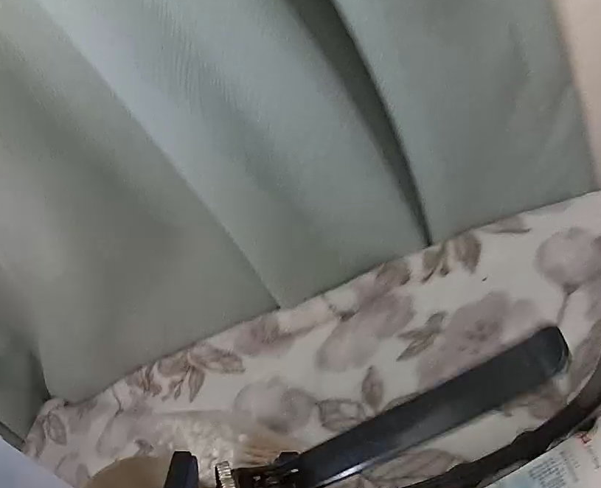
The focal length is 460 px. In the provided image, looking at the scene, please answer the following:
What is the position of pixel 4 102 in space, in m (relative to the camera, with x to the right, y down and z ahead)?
(-0.157, -0.088, 0.206)

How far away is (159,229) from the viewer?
0.895ft

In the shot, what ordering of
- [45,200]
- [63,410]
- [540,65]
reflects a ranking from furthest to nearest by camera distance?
1. [63,410]
2. [45,200]
3. [540,65]

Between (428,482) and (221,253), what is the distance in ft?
0.597

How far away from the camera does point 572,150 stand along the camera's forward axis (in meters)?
0.238

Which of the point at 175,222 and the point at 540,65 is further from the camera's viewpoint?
the point at 175,222

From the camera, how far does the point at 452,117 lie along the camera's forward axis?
8.56 inches

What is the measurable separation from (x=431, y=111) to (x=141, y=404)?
30.2 cm

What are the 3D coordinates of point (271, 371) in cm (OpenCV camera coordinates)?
(-1.8, 8.2, 28.4)

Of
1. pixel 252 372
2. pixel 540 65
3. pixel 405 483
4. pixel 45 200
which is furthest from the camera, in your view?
pixel 252 372

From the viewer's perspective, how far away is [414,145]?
0.227 meters

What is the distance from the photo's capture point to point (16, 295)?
0.955 ft

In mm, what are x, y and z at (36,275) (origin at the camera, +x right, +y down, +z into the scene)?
(-184, 16, 279)

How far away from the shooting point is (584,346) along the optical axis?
0.181m

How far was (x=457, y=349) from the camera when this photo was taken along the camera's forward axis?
0.222m

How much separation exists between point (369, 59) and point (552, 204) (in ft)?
0.495

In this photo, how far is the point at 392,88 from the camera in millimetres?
205

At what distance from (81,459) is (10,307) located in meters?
0.146

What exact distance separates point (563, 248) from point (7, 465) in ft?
1.140

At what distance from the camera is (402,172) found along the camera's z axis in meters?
0.239

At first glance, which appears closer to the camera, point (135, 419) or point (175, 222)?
point (175, 222)

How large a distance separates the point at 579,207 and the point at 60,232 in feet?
1.068

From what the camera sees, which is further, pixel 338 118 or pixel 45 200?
pixel 45 200
